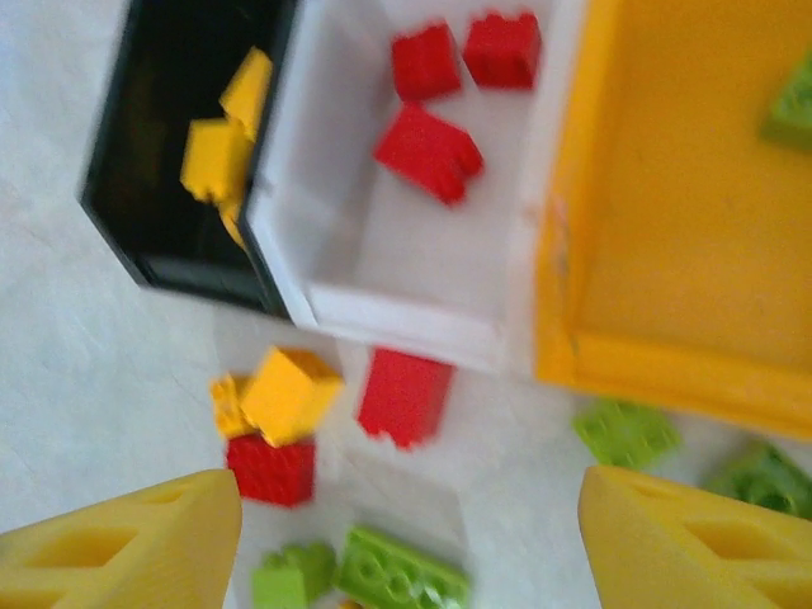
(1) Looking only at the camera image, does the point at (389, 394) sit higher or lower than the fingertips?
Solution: higher
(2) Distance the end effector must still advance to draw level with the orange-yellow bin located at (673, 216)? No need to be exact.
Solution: approximately 14 centimetres
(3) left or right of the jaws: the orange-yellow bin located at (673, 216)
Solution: right
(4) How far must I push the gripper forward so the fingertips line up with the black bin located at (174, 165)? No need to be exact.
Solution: approximately 24 centimetres
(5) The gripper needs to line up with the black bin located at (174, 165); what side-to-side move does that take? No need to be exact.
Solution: left by 14 centimetres
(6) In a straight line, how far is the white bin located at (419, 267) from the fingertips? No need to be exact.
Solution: approximately 18 centimetres
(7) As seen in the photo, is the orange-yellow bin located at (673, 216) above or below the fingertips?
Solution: above
